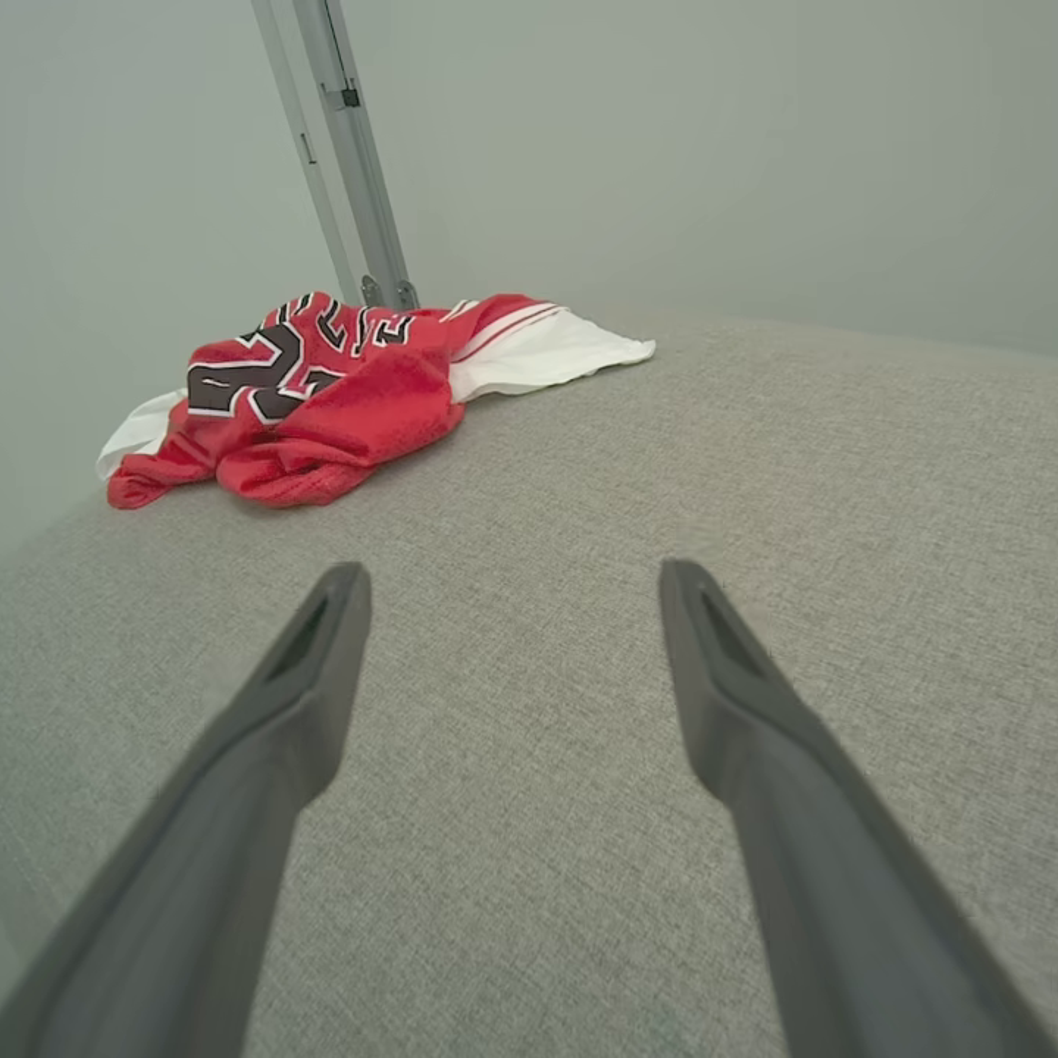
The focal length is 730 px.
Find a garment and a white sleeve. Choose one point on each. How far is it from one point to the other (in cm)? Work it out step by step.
Garment: at (321, 394), depth ≈ 37.0 cm
White sleeve: at (138, 435), depth ≈ 46.9 cm
Offset across the image ≈ 14.2 cm
Depth offset = 46.9 − 37.0 = 9.9 cm
Total distance = √(offset across the image² + depth offset²) = √(14.2² + 9.9²) = 17.3 cm
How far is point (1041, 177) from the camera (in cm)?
55.1
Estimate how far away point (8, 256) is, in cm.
67.0
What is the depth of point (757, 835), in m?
0.074
